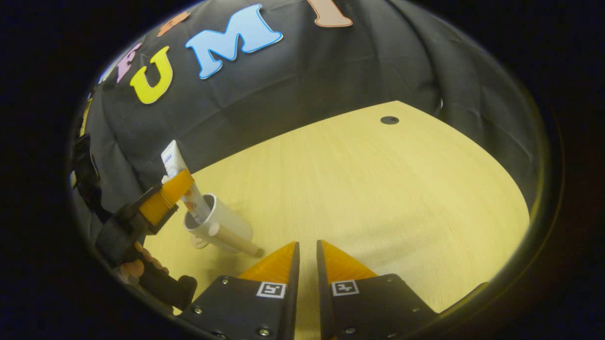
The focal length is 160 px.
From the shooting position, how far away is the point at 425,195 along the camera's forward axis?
191mm

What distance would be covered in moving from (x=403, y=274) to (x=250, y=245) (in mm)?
220

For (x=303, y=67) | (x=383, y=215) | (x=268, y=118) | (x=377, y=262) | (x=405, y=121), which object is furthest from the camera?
(x=268, y=118)

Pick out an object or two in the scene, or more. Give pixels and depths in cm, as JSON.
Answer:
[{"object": "pale wood-grain desktop", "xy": [364, 189], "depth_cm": 25.1}, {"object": "tube", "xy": [172, 159], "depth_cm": 14.9}, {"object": "cup", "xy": [221, 225], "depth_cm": 17.6}]

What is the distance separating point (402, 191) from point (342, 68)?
49.4cm

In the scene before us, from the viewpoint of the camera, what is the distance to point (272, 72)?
43.8 centimetres

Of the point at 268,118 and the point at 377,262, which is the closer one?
the point at 377,262

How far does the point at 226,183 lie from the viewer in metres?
0.431

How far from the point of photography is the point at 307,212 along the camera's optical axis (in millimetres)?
258

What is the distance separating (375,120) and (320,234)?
1.272 feet

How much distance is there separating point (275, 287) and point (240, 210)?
0.284m

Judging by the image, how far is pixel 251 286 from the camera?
6.2cm

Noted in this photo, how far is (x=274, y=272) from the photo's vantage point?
8.6cm

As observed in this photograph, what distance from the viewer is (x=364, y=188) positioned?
252mm

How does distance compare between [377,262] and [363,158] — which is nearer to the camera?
[377,262]

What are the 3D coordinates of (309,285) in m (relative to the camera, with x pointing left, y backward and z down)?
(-0.008, -0.156, 0.173)

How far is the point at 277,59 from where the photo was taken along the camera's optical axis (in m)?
0.405

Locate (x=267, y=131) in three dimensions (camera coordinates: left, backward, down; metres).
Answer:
(0.135, -0.580, -0.167)
